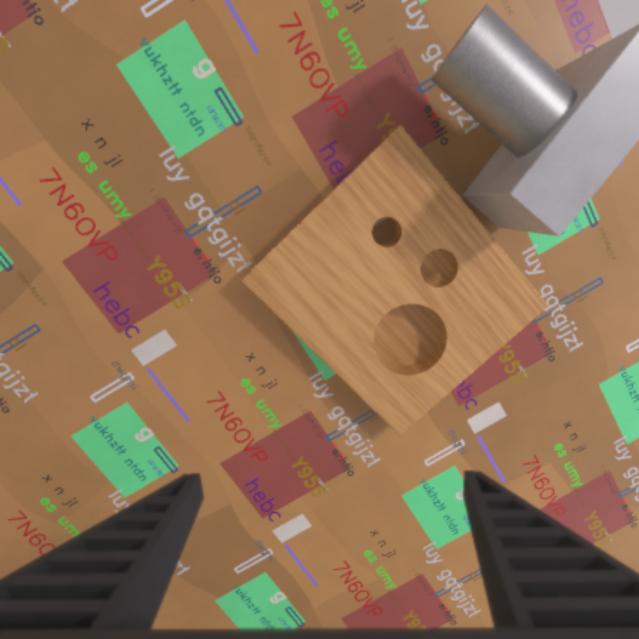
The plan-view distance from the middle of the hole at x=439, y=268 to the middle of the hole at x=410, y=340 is 4.4 centimetres.
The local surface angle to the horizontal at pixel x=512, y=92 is 19°.
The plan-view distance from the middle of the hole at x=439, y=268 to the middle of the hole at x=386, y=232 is 3.6 centimetres.
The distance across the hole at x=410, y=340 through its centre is 4.3 centimetres.
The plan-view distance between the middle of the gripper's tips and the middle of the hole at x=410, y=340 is 5.1 centimetres.
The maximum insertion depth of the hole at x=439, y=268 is 1.0 centimetres.
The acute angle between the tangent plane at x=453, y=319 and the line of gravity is 90°.
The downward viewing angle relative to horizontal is 76°.
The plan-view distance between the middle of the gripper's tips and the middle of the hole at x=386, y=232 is 6.1 centimetres.
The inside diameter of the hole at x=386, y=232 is 1.6 centimetres.
